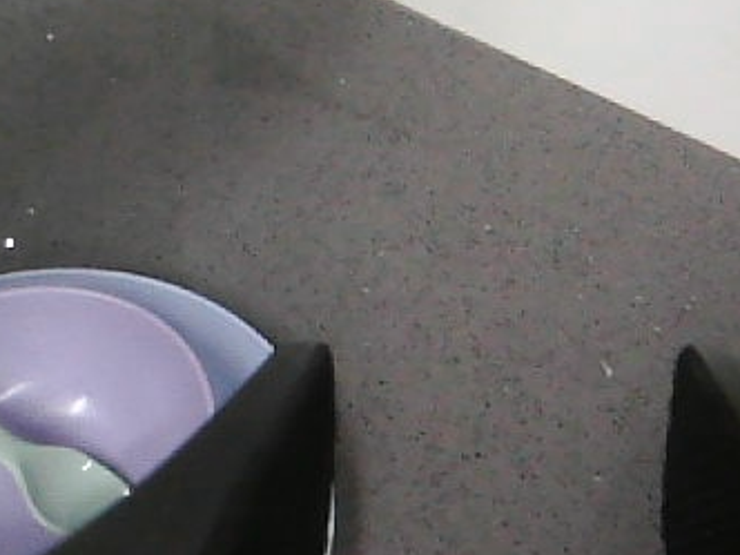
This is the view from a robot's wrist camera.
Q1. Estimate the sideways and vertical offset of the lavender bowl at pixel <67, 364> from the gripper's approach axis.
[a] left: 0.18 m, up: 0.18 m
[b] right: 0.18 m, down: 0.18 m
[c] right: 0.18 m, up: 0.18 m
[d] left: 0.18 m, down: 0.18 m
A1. d

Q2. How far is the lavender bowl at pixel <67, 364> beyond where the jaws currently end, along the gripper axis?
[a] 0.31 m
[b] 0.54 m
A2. a

